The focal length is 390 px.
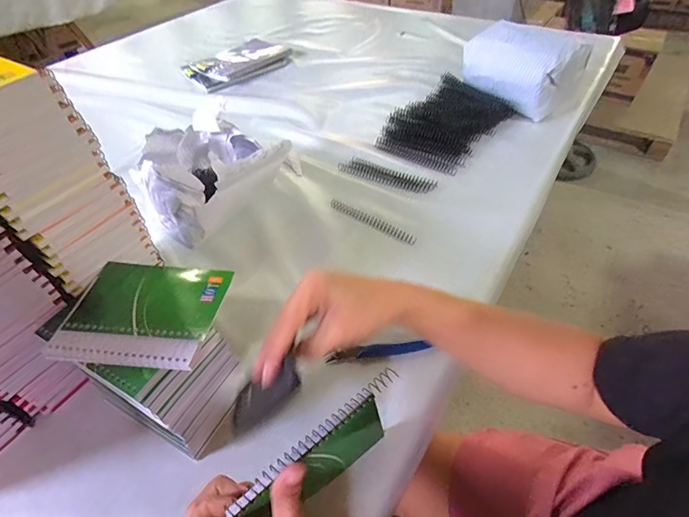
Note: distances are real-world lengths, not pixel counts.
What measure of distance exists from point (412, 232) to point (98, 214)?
36.8 centimetres

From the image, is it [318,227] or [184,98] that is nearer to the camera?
[318,227]

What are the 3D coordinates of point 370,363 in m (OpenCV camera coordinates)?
(0.028, 0.112, 0.411)

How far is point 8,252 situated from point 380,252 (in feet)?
1.286

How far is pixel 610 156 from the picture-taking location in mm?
1877

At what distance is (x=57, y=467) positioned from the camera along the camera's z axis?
36.2 centimetres

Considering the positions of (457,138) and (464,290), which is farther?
(457,138)

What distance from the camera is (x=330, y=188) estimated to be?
24.10 inches

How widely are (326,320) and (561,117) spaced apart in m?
0.678

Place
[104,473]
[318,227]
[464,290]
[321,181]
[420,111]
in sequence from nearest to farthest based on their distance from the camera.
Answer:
[104,473], [464,290], [318,227], [321,181], [420,111]

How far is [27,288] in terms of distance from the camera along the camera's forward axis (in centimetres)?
33.1

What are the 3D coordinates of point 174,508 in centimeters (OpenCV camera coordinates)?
(-14.7, 21.7, 33.4)

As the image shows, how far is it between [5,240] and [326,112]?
1.905 feet

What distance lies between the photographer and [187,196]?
485 millimetres

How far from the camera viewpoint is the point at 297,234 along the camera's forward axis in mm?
556

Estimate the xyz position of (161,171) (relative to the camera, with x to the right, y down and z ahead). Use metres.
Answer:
(-0.225, -0.107, 0.474)

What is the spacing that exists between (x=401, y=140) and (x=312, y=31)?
28.71 inches

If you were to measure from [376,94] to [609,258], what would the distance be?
47.97 inches

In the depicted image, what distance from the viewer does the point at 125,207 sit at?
1.252 ft

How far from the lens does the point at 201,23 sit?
143.2 cm

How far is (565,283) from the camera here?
1.415 meters

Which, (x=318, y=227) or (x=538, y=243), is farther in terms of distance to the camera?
(x=538, y=243)

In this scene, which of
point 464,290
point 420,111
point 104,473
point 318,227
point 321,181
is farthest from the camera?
point 420,111
